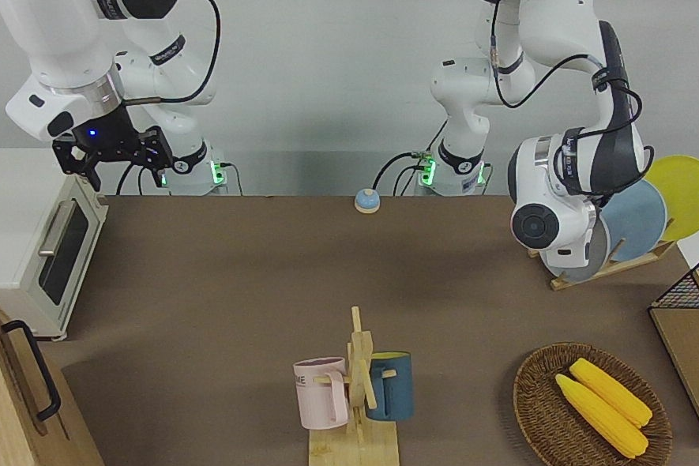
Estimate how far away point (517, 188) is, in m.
0.76
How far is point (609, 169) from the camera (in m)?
0.68
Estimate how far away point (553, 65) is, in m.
0.79
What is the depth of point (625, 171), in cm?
67.6
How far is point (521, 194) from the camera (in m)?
0.75
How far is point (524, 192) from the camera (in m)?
0.74
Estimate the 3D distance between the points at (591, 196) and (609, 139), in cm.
23.6
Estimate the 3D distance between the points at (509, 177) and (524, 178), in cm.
3.9
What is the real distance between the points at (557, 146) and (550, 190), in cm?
6.5
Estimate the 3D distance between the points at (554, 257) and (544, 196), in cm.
18.2
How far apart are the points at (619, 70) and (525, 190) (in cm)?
20.7
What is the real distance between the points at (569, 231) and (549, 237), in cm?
4.0
